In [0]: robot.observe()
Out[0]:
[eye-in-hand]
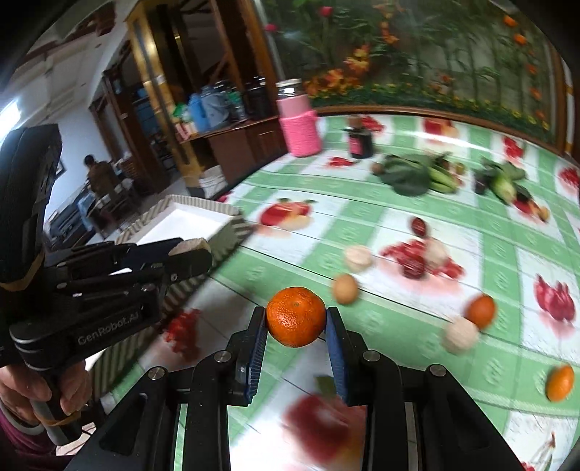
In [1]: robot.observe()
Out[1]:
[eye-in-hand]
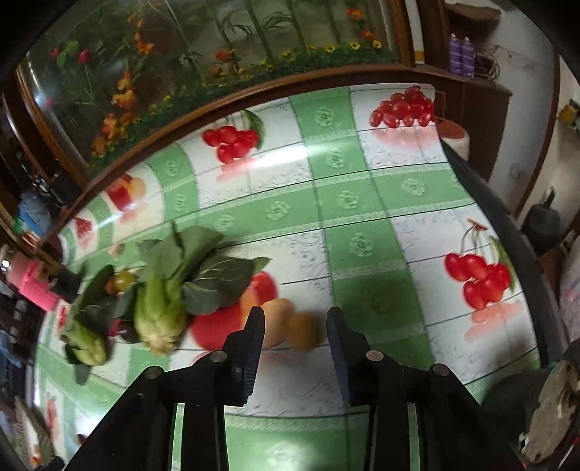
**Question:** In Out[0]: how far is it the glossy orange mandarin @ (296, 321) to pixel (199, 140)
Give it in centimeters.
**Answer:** ~217.6 centimetres

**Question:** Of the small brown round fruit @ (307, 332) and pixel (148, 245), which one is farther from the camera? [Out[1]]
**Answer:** pixel (148, 245)

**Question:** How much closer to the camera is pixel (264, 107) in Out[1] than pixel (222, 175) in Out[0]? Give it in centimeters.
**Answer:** 159.3 centimetres

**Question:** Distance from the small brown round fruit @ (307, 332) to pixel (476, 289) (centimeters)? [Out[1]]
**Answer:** ~12.9 centimetres

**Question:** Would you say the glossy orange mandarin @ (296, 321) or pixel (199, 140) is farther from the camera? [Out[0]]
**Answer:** pixel (199, 140)

